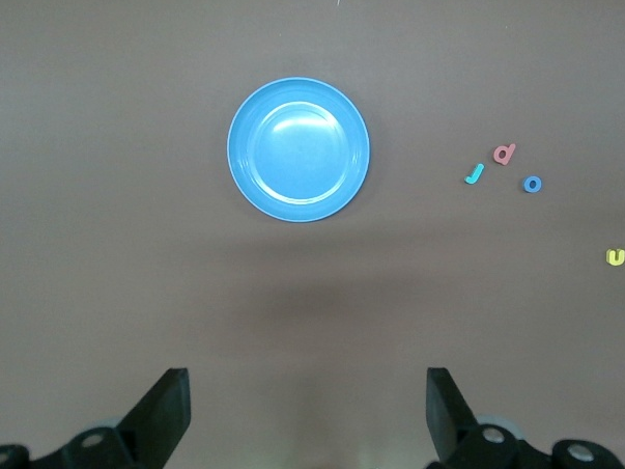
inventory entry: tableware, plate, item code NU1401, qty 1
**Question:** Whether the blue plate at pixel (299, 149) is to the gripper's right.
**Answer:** Nope.

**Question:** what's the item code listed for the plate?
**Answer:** nu1401

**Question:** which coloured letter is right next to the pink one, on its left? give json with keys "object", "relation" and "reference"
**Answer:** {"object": "light blue letter j", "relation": "next to", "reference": "pink letter"}

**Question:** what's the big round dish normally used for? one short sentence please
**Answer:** it's normally used for serving or eating food.

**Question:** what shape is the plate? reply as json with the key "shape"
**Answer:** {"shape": "round"}

